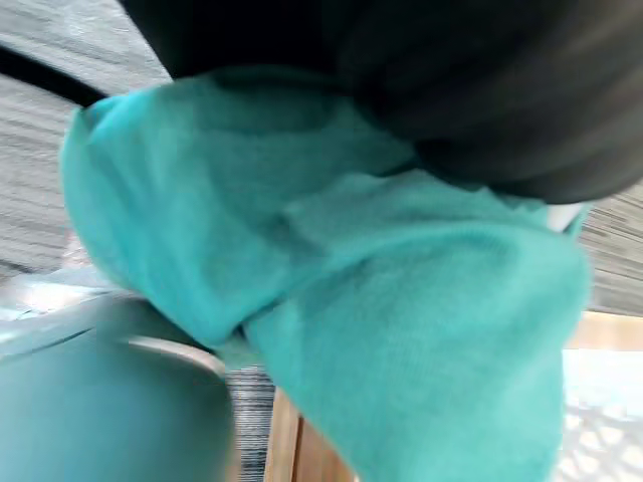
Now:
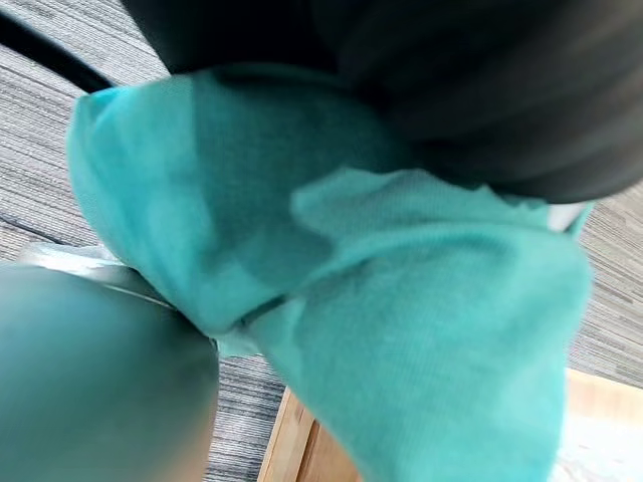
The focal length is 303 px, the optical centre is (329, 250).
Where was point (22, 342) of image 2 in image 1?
out of view
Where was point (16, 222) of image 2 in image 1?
out of view
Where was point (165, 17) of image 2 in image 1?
on the gripper
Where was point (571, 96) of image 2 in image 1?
on the gripper
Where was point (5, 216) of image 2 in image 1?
out of view
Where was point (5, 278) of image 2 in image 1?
out of view
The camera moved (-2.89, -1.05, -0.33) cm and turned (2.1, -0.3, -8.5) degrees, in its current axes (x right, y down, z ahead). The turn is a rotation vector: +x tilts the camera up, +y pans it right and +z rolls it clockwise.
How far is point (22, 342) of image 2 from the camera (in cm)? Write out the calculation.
In image 1: out of view, so can't triangulate
Depth ~ 7.3 cm
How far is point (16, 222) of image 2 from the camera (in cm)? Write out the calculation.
In image 1: out of view, so can't triangulate
Depth ~ 49.6 cm
